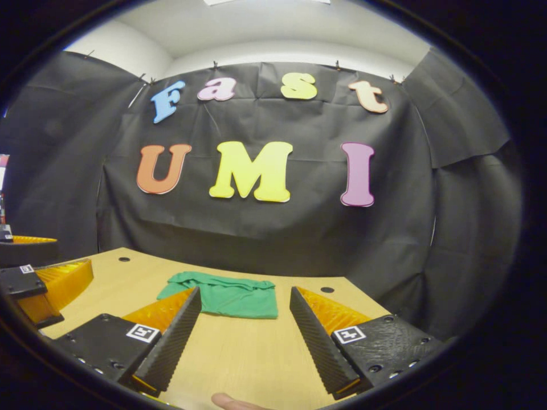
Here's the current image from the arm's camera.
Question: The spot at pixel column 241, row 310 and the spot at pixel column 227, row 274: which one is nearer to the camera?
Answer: spot at pixel column 241, row 310

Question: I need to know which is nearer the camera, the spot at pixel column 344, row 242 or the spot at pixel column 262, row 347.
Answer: spot at pixel column 262, row 347

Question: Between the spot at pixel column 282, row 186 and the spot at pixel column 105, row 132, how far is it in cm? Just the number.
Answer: 112.4

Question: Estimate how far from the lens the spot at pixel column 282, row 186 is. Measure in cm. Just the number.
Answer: 75.4

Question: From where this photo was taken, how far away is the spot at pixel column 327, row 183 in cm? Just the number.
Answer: 72.7

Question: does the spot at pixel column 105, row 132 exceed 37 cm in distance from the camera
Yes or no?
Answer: Yes.

